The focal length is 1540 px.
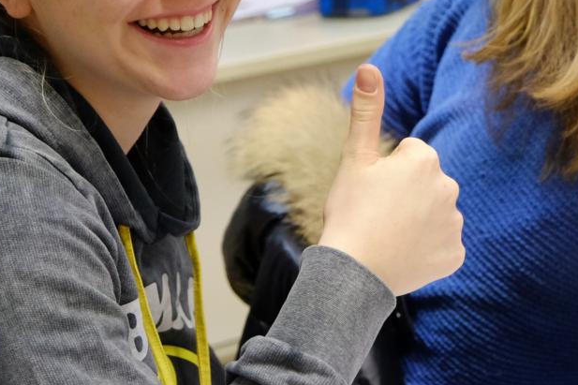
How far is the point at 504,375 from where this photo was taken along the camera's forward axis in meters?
1.47

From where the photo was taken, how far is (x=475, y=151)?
1421 mm

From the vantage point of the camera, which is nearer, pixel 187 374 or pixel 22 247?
pixel 22 247

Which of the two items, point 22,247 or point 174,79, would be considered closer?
point 22,247

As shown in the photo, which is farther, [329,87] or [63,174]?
[329,87]

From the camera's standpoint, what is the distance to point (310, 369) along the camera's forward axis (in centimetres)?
94

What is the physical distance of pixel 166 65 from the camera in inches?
42.3

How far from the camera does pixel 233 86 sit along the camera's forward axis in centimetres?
288

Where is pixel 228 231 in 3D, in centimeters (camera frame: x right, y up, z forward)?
(-6, -4, 147)

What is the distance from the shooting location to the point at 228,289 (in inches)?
115

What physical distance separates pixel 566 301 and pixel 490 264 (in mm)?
76

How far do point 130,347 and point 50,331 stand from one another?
0.22ft

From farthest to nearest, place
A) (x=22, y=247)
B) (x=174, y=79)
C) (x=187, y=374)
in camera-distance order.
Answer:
(x=187, y=374)
(x=174, y=79)
(x=22, y=247)

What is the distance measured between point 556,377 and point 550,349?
1.8 inches

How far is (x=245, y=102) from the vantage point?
2918 millimetres

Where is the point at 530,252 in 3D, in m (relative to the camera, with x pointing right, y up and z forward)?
(0.22, -0.05, 1.39)

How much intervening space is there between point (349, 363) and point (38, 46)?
1.10ft

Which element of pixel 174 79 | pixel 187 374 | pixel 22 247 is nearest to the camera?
pixel 22 247

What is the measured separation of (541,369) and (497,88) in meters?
0.28

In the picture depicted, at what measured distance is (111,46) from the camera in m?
1.06

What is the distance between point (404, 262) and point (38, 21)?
0.31 meters

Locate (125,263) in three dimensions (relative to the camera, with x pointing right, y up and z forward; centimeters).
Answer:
(-11, -5, 106)

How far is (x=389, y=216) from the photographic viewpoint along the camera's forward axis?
1.02m
